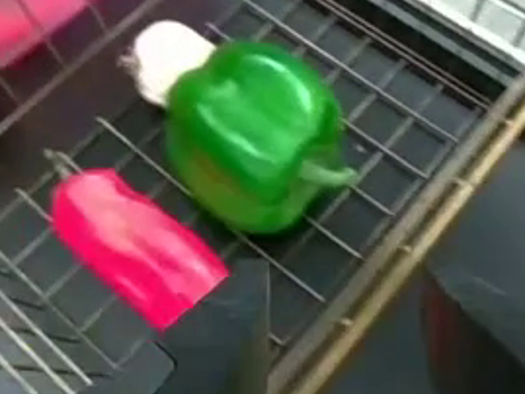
If the garlic and the green pepper at (248, 133) were both pushed leftward across the camera's view, which of the garlic or the green pepper at (248, 133) would be in the lead?
the garlic
If a robot asked for the item further left, in the camera's view, chose wrongly, which did it take, the red chilli or the green pepper at (248, 133)?
the green pepper
If the wrist turned the camera away from the red chilli, would it be turning left or right?
right
In a list sorted by increasing x-coordinate, would an object exactly at the image centre come before or after the garlic?
after
